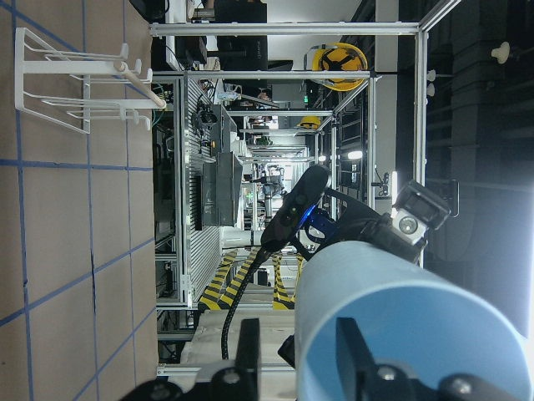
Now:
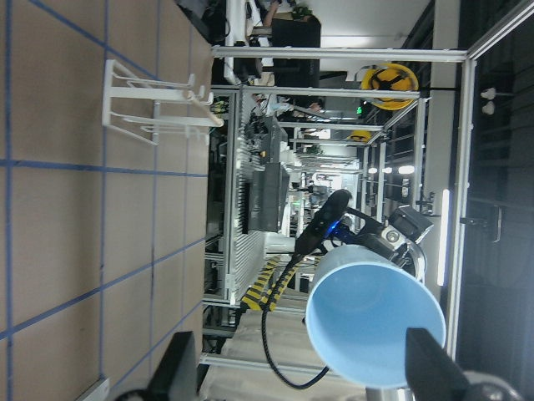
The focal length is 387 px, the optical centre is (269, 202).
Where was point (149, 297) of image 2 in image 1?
[92, 311]
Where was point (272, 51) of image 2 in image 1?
[215, 28]
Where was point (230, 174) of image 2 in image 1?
[179, 168]
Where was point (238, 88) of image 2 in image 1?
[182, 73]
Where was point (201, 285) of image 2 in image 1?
[153, 290]
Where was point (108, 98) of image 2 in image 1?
[21, 74]
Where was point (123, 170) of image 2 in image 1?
[46, 163]
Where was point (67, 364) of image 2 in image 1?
out of view
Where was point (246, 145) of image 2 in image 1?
[194, 136]
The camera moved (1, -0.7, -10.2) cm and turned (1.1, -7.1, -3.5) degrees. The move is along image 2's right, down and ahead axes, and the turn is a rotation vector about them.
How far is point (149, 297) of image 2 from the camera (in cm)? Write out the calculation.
Same point in image 1: (92, 311)
Lens distortion: small
Corrected for the turn = (92, 311) rotated by (-1.1, 7.1, 3.5) degrees = (140, 305)
Disparity in x = 140 - 149 = -9 px, too small to triangulate
Depth by eye ≈ 101.8 cm
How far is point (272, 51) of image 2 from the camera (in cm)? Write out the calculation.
Same point in image 1: (215, 28)
Lens distortion: small
Corrected for the turn = (215, 28) rotated by (-1.1, 7.1, 3.5) degrees = (274, 37)
Disparity in y = 37 - 51 = -14 px
Pixels from centre = 37 - 202 = -165 px
Depth = (focal length · move down - pixels from centre · move ahead) / disparity = (387 · (-0.7) - (-165) · (-10.2)) / (-14) = (-270.9 - 1683) / (-14) = -1953.9 / (-14) = 139.6 cm
